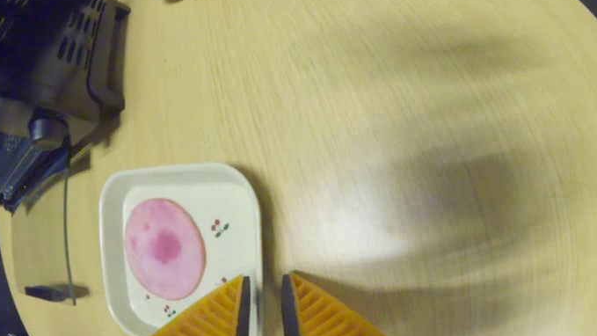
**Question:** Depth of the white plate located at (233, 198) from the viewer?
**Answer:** around 15.8 centimeters

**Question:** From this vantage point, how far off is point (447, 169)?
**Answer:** around 12.3 centimeters

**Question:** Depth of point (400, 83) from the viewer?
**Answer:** around 13.7 centimeters

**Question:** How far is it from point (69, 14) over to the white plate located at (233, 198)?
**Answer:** around 26.0 centimeters

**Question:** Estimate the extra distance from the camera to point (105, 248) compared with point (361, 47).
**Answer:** around 2.3 centimeters

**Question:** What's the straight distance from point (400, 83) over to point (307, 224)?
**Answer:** around 9.7 centimeters

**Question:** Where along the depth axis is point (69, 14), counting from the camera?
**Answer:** around 16.2 centimeters

